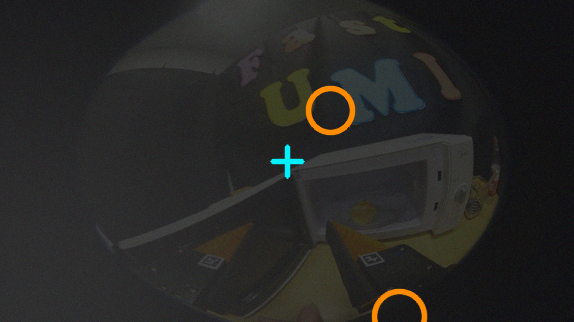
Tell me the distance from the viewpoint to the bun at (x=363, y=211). From the viewpoint of this photo, the bun at (x=363, y=211) is 30.3 cm away.
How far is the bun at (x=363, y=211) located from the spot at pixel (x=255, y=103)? From the bun at (x=363, y=211) to the spot at pixel (x=255, y=103) it is 81.5 cm.
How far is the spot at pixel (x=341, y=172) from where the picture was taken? From the viewpoint of this photo, the spot at pixel (x=341, y=172) is 22.4 cm away.
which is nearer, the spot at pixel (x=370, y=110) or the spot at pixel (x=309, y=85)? Comparing the spot at pixel (x=370, y=110) with the spot at pixel (x=309, y=85), the nearer to the camera is the spot at pixel (x=370, y=110).
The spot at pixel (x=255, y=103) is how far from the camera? In camera coordinates, the spot at pixel (x=255, y=103) has a depth of 76.8 cm.
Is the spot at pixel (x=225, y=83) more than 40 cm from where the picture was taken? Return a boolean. True
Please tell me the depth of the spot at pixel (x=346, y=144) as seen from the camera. The distance between the camera and the spot at pixel (x=346, y=144) comes out to 55.8 cm.
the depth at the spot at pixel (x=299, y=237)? In this image, the depth of the spot at pixel (x=299, y=237) is roughly 28.3 cm.
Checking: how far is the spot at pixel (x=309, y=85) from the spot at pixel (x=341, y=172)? The Euclidean distance from the spot at pixel (x=309, y=85) to the spot at pixel (x=341, y=172) measures 57.8 cm.
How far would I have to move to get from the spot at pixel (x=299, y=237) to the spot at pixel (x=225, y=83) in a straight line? The actual distance between the spot at pixel (x=299, y=237) and the spot at pixel (x=225, y=83) is close to 123.9 cm.
